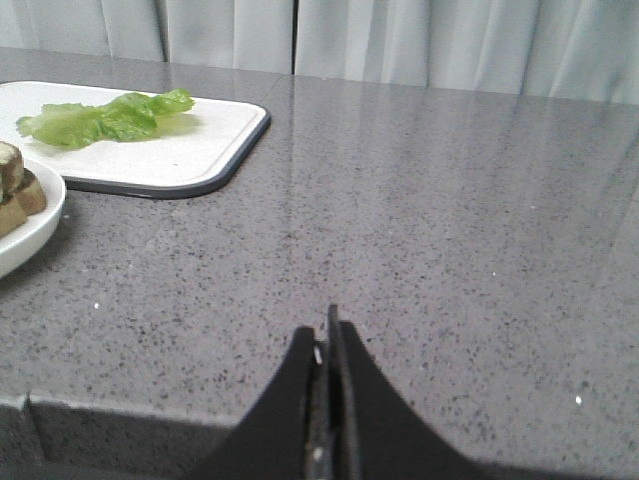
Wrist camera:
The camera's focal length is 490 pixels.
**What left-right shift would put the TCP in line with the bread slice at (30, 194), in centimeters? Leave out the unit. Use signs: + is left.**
18.0

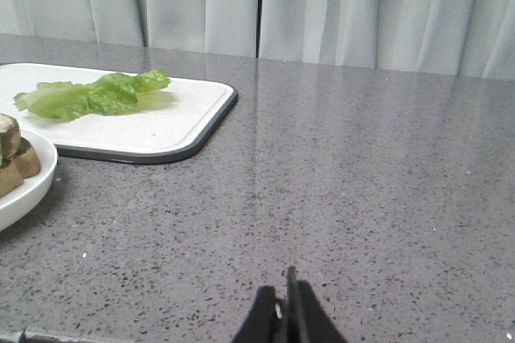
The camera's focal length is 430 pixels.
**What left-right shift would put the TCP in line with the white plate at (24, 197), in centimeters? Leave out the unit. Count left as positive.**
15.0

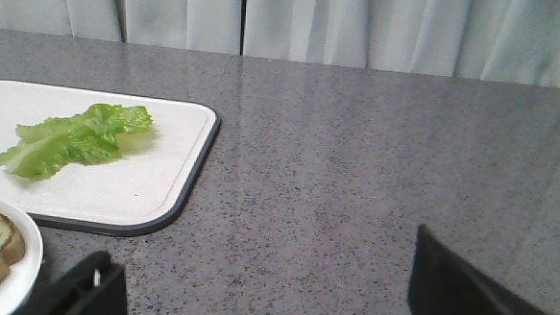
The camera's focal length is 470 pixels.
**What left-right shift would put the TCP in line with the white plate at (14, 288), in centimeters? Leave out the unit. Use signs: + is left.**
16.7

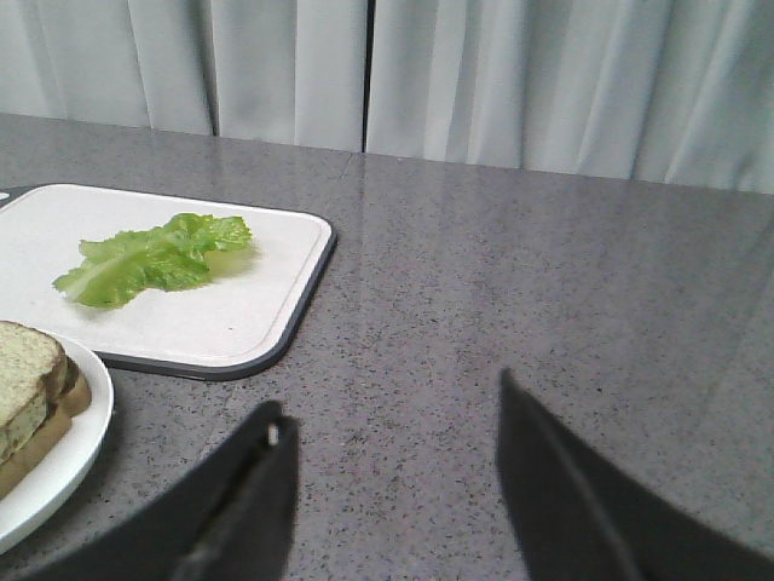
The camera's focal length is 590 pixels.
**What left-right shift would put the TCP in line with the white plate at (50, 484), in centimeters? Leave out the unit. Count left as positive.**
17.0

